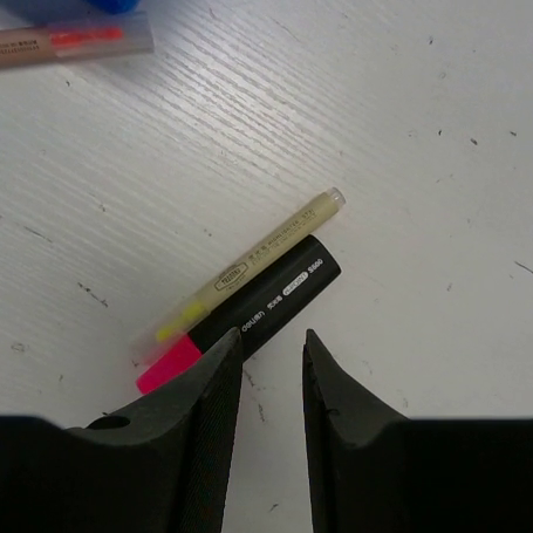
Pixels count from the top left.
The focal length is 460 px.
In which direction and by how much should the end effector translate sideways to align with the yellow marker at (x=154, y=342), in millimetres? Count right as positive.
-58
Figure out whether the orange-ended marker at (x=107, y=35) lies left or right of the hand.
left
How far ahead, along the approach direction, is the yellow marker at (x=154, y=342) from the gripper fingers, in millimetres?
33
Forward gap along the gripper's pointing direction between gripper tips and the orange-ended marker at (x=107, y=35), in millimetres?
111
